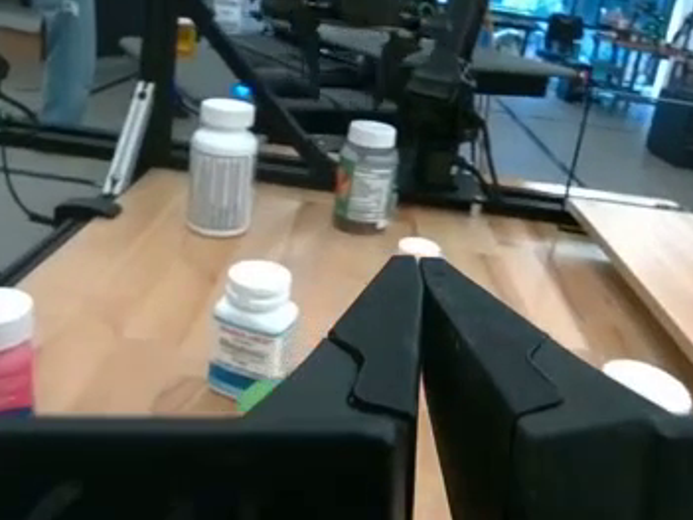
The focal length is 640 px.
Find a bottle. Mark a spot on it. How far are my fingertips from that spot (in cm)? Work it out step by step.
Where the fingertips would meet: pixel (424, 279), depth ≈ 10.9 cm
Bottle: pixel (224, 143), depth ≈ 61.5 cm
Forward = object depth − fingertip depth = 61.5 − 10.9 = 50.6 cm
Right of the fingertips ≈ -14.3 cm
Down from the fingertips ≈ -4.4 cm
Distance = √(forward² + right² + down²) = √(50.6² + (-14.3)² + (-4.4)²) = 52.8 cm
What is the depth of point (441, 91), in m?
0.783
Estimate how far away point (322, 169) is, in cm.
81.7
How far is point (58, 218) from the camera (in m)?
0.648
